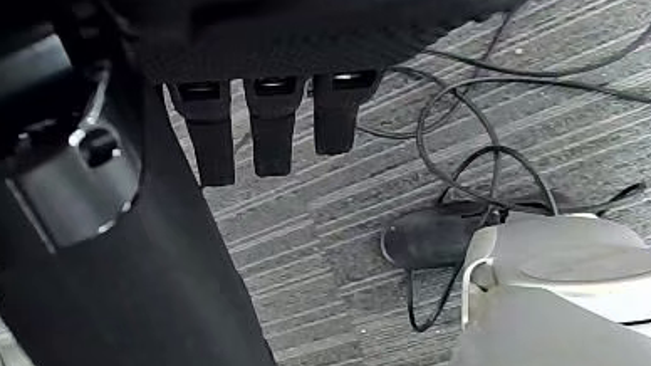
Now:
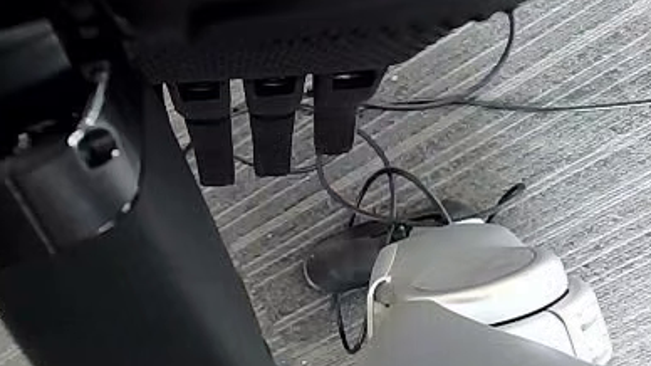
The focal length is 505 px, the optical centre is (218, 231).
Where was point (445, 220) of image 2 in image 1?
[550, 210]
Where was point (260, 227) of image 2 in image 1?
[342, 189]
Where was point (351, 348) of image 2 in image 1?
[418, 325]
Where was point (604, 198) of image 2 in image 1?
out of view
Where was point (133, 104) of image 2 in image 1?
on the gripper
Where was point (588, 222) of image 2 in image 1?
out of view
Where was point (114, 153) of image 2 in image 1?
on the gripper
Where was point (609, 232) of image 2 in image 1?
out of view
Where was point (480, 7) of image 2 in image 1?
on the gripper
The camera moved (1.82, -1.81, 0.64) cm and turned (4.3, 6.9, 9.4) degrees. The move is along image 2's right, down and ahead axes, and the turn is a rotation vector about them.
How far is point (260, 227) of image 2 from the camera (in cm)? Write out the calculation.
Match in image 1: (342, 189)
Lens distortion: small
Corrected for the turn = (342, 189) rotated by (-4.3, -6.9, -9.4) degrees = (274, 213)
Shift in x = 274 - 260 = 14 px
Pixels from centre = 274 - 218 = 56 px
Depth = (focal length * move right - pixels from centre * move ahead) / shift = (505 * 1.82 - 56 * 0.64) / 14 = (919.1 - 35.84) / 14 = 883.26 / 14 = 63.1 cm
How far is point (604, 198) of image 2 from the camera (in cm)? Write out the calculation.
Match in image 1: out of view, so can't triangulate
Estimated depth: about 54.1 cm
